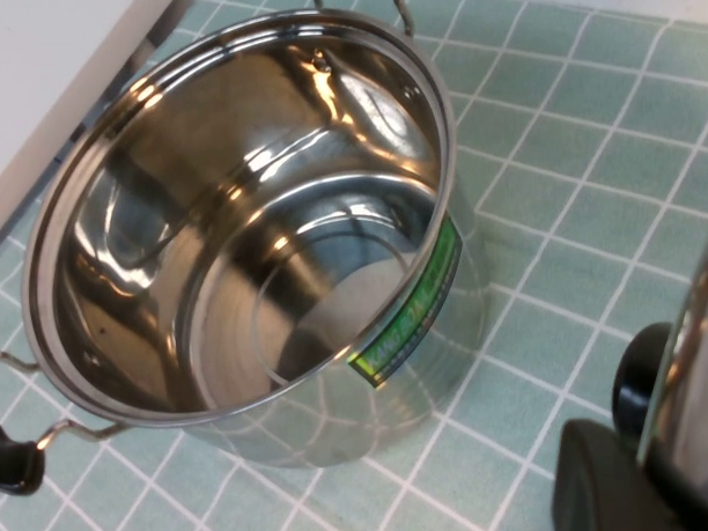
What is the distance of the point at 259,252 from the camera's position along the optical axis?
0.480m

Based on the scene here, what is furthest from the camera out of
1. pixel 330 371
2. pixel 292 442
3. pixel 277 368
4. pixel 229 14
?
pixel 229 14

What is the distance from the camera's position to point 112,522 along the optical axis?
0.433 metres

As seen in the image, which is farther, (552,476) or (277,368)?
(277,368)

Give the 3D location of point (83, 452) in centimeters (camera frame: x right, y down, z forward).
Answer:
(-18.0, 12.5, 46.9)

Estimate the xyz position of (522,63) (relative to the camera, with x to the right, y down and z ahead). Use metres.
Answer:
(0.115, -0.139, 0.489)

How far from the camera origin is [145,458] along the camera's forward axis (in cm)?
44.7

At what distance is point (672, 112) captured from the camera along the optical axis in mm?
422

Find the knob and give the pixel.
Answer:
(634, 377)

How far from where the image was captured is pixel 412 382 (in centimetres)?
34.1

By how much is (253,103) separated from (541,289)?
0.207 meters

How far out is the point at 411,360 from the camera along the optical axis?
324 mm

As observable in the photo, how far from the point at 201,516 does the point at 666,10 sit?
1.398 feet

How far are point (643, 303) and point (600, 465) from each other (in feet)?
0.980

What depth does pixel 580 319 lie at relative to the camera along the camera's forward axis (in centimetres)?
38.1

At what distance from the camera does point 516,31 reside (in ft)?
1.656

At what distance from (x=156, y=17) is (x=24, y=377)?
0.431 m

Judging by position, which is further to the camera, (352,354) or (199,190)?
(199,190)
